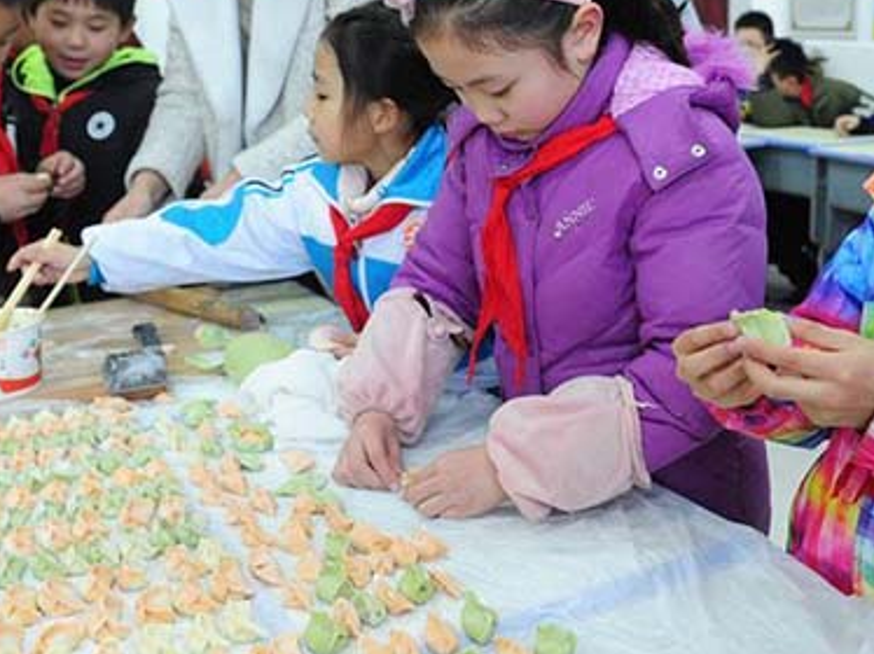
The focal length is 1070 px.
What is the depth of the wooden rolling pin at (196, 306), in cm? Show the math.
Endpoints: (142, 292), (263, 325)
True size ≈ 19.7 cm
Apparent size = √((263 − 142)² + (325 − 292)²) = 125 px
Depth = focal length × true size ÷ apparent size = 1070 × 19.7 ÷ 125 = 168.6 cm
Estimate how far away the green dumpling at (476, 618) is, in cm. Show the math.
Endpoints: (475, 597), (475, 643)
True size ≈ 3.6 cm
Apparent size = 643 − 597 = 46 px
Depth = focal length × true size ÷ apparent size = 1070 × 3.6 ÷ 46 = 83.7 cm
